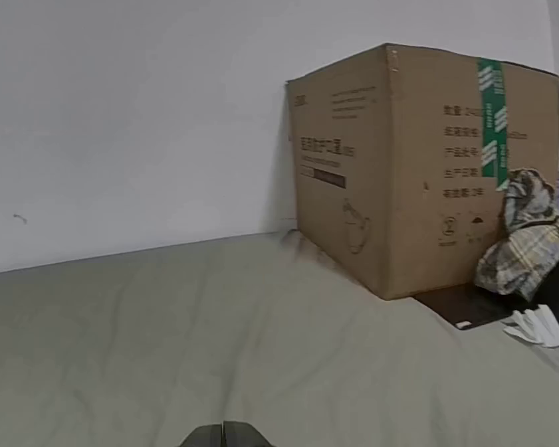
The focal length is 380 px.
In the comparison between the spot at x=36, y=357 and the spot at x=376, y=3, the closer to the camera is the spot at x=36, y=357.
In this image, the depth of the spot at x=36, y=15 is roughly 912 mm.
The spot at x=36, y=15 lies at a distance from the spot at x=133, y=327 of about 1022 mm.
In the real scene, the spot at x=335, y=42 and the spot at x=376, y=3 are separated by 237 mm, point to point.
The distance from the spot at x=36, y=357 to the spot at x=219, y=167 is 808 mm.
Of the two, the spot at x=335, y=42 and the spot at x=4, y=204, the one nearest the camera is the spot at x=4, y=204.
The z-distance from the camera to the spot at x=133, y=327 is 662 mm.
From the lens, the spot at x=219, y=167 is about 1198 mm away.
